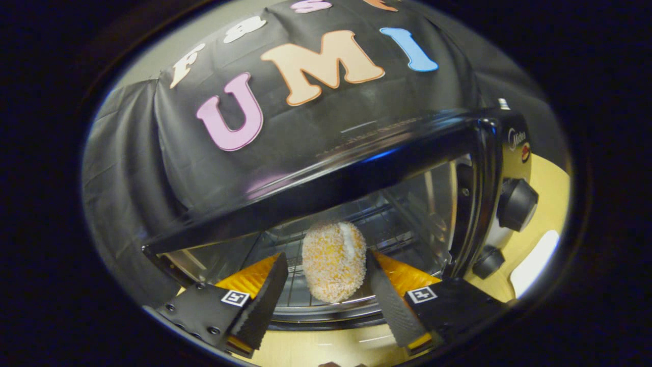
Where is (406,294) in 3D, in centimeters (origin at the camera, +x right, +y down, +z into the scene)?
(4.0, 6.3, 6.5)

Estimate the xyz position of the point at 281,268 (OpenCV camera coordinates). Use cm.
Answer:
(-4.0, 7.4, 12.0)

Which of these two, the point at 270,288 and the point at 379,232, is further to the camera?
the point at 379,232

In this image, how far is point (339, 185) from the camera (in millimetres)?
52

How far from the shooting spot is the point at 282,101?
18.06 inches

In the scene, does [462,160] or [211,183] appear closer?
[462,160]

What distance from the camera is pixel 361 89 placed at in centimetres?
43.7

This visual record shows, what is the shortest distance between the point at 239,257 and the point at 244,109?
550 millimetres

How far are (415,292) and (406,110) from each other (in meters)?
0.588

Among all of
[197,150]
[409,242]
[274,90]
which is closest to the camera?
[409,242]

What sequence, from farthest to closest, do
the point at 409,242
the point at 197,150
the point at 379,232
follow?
1. the point at 197,150
2. the point at 379,232
3. the point at 409,242

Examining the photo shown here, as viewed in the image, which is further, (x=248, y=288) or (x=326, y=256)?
(x=326, y=256)

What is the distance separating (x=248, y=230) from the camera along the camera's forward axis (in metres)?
0.056

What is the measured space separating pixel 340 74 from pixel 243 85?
1.139 ft

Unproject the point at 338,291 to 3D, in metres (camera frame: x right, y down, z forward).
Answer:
(0.007, 0.089, 0.105)

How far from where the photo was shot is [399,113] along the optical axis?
0.470m

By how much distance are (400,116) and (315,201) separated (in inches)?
22.25

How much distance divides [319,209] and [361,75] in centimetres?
57.2

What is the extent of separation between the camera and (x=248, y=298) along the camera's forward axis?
0.062 meters

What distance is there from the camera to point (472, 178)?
0.061 metres

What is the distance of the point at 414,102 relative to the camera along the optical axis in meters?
0.447

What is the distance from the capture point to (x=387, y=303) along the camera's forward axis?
7.7 centimetres

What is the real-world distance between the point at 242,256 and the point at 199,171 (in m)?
0.628
